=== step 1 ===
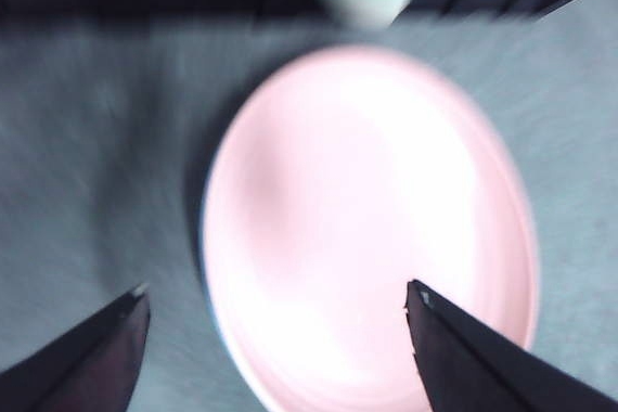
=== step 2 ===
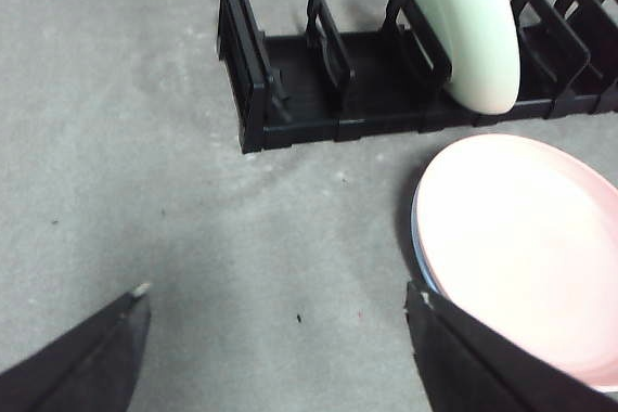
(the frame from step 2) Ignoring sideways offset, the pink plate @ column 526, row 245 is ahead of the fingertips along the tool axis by 240 mm.
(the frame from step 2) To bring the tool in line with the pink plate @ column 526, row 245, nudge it right.
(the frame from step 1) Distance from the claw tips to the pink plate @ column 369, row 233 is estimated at 164 mm.
